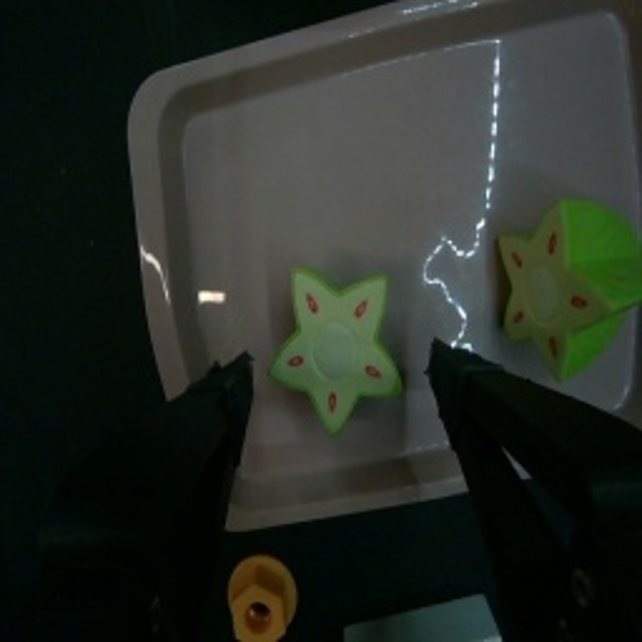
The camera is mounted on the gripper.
What depth does the camera see the surface at 239,226 at? Measure in cm.
Along the camera's viewing axis, the surface at 239,226 is 17.5 centimetres out.

What depth would a depth sensor at the camera report for the surface at 573,334? Measure in cm.
The camera sees the surface at 573,334 at a depth of 13.8 centimetres.

How far away does the surface at 297,121 sit from the point where this was shot? Measure in cm.
The depth of the surface at 297,121 is 17.0 centimetres.

Length of the straight line joining the surface at 440,324 and the surface at 53,254? Measure in cm.
The real-world distance between the surface at 440,324 and the surface at 53,254 is approximately 17.8 centimetres.

depth of the surface at 440,324
Measure in cm.
Looking through the camera, the surface at 440,324 is about 17.5 centimetres away.

What depth would a depth sensor at the camera report for the surface at 53,254? Measure in cm.
The surface at 53,254 appears at a camera distance of 18.0 centimetres.

Compute the depth of the surface at 510,397 in camera coordinates. Measure in cm.
Measured from the camera, the surface at 510,397 is 9.8 centimetres away.

